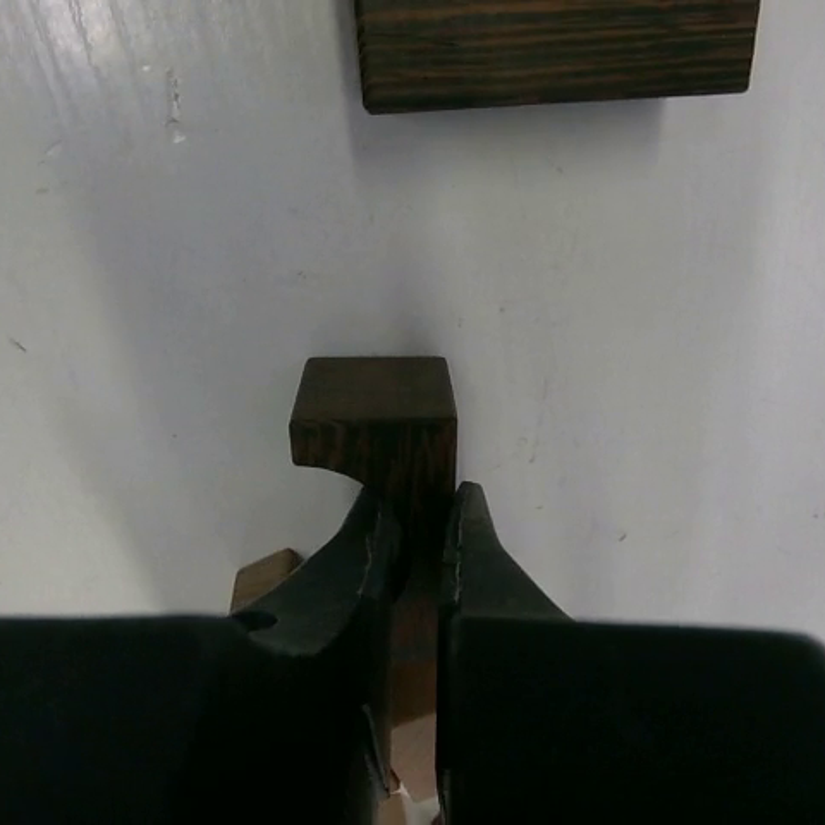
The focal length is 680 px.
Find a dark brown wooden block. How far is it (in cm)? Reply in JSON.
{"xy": [428, 52], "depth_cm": 9.4}
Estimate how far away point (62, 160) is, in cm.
11.9
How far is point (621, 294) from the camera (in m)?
0.147
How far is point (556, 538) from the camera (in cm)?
17.5
